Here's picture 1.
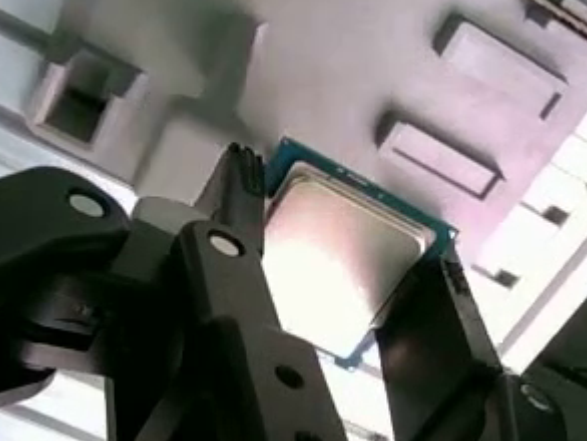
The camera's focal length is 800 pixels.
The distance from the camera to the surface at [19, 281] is 9.4 centimetres.
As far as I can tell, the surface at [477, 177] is 35.8 centimetres from the camera.
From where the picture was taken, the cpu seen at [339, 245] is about 15.1 centimetres away.
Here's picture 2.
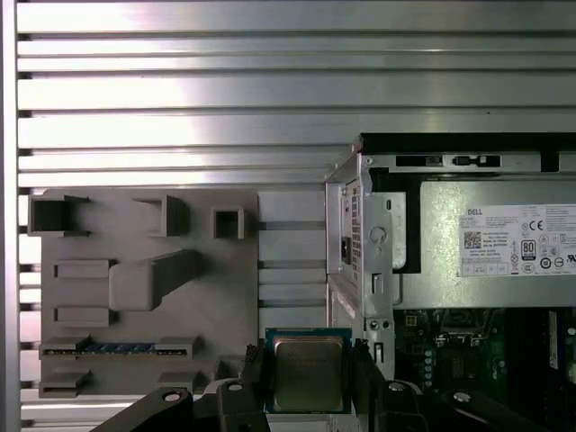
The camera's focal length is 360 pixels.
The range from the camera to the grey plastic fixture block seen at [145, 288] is 21.9 centimetres.
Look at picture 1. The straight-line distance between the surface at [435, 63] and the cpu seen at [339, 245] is 21.3 centimetres.
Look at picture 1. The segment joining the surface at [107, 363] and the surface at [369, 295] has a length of 6.2 centimetres.
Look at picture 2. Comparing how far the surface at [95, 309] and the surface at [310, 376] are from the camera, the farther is the surface at [95, 309].
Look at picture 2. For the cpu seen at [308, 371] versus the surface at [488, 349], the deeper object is the surface at [488, 349].
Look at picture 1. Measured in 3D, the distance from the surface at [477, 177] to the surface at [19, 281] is 29.0 centimetres.
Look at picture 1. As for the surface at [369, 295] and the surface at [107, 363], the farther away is the surface at [369, 295].
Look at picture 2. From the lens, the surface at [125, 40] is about 36.6 centimetres away.
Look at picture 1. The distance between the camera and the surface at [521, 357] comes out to 41.9 centimetres.
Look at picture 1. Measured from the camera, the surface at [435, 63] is 34.5 centimetres away.
